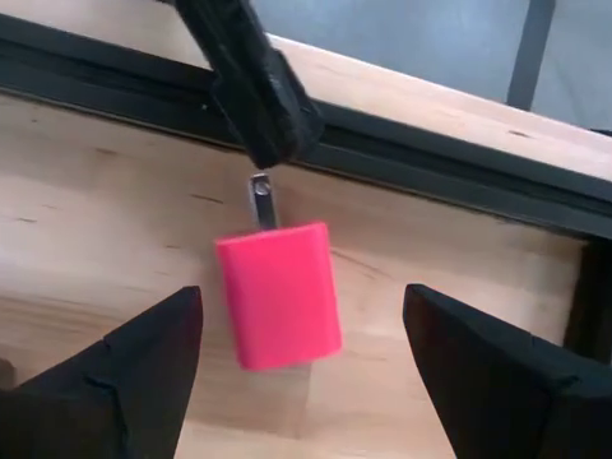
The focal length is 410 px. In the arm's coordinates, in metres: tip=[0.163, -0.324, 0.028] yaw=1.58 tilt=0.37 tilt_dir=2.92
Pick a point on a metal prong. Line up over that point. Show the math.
Metal prong: pixel (263, 204)
Where the gripper would land: (304, 292)
Gap right in the image ≈ -0.012 m
Gap up in the image ≈ 0.026 m
Image right, in the arm's axes = (cos(yaw), sin(yaw)) = (cos(1.58), sin(1.58)) = (-0.009, 1.000)
Image up, in the arm's axes = (-sin(yaw), cos(yaw)) = (-1.000, -0.009)
Move = gap right × image right + gap up × image up = -0.012 × (-0.009, 1.000) + 0.026 × (-1.000, -0.009) = (-0.026, -0.012) m
Goal = tip + move = (0.163, -0.324) + (-0.026, -0.012) = (0.137, -0.336) m
Distance to move = √((-0.026)² + (-0.012)²) = 0.029 m
Lined up already (within 0.02 m)? 0.029 ≥ 0.02, so no
